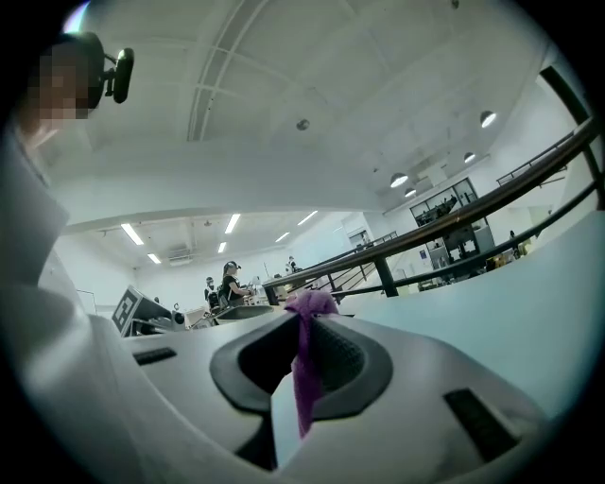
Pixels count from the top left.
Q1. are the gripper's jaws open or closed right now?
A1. the jaws look closed together at their tips.

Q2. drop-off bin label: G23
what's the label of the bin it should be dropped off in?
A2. it should go in the bin labelled G23.

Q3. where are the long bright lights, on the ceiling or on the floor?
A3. on the ceiling

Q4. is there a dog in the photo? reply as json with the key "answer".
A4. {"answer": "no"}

Q5. Say whether the point at (308, 349) is located less than 0.2 m from the camera that shot this. (Y/N)
A5. Y

